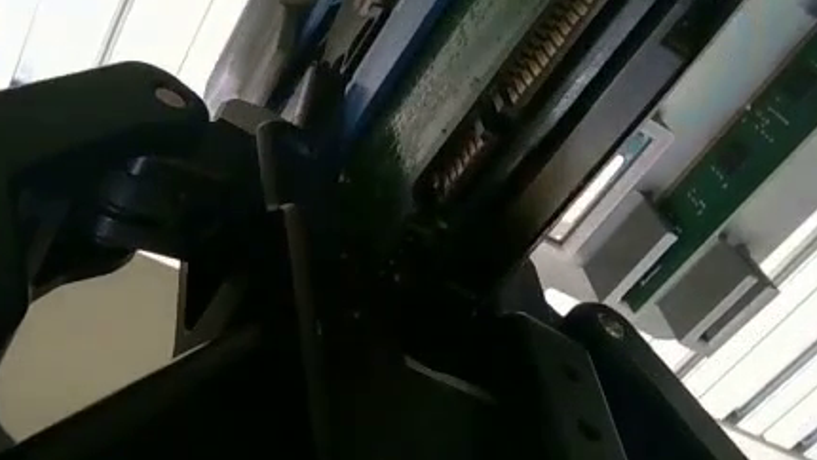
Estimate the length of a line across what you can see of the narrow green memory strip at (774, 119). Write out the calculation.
Actual size ≈ 2.1 cm
Endpoints: (754, 99), (799, 145)
Size in pixels = √((799 − 754)² + (145 − 99)²) = 64 px
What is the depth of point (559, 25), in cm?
9.7
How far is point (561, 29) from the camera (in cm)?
9.7
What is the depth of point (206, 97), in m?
0.249
